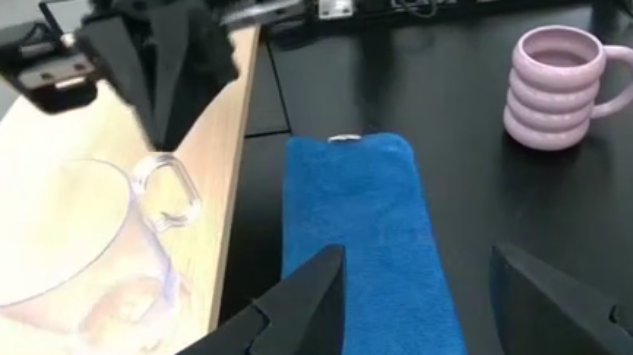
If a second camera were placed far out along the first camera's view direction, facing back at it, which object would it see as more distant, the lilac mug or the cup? the cup
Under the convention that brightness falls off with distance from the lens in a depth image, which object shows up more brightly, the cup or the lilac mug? the cup
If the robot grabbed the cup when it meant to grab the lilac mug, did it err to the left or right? left
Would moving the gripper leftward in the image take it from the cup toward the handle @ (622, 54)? no
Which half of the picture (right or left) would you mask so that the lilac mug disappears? right
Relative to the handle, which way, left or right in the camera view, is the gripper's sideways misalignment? left
